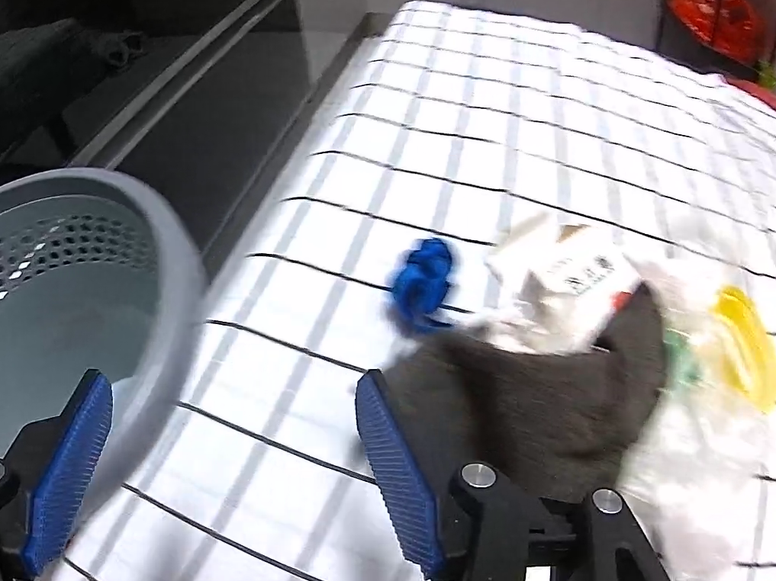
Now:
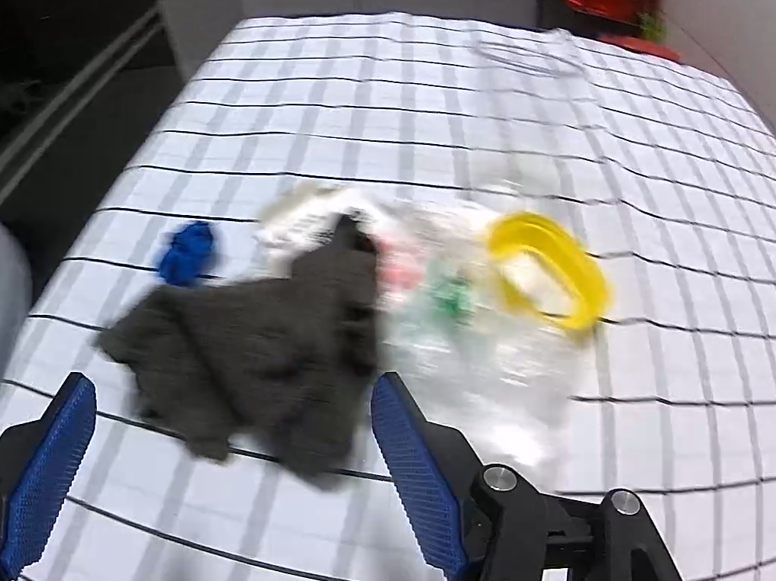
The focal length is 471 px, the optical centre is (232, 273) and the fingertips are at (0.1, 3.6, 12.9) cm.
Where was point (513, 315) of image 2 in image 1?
[733, 395]
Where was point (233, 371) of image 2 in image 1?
[532, 445]
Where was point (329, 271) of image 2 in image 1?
[652, 351]
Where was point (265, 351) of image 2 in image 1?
[580, 430]
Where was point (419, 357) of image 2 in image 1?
[664, 432]
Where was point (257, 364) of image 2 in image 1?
[567, 443]
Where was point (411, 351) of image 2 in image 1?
[659, 425]
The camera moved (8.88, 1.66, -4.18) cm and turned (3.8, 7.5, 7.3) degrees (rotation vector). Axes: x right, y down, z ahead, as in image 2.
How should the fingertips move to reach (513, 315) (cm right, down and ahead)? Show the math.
In image 1: (733, 395)
Lens distortion: too large to triangulate
Depth ≈ 17.3 cm
Right of the camera ≈ 11.9 cm
Down from the camera ≈ 1.8 cm
Offset = (right, down, depth) - fingertips = (11.9, 1.8, 17.3) - (0.1, 3.6, 12.9) = (11.8, -1.8, 4.4) cm
Would the fingertips close on that exact spot? no
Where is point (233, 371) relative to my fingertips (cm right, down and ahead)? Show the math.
In image 1: (532, 445)
Lens distortion: too large to triangulate
Depth ≈ 17.3 cm
Right of the camera = (x - centre x) × depth / focal length = (233 - 232) × 17.3 / 471 = 0.0 cm
Down from the camera = (y - centre y) × depth / focal length = (371 - 273) × 17.3 / 471 = 3.6 cm
Offset = (right, down, depth) - fingertips = (0.0, 3.6, 17.3) - (0.1, 3.6, 12.9) = (-0.1, 0.0, 4.4) cm
Would the fingertips close on that exact spot? no
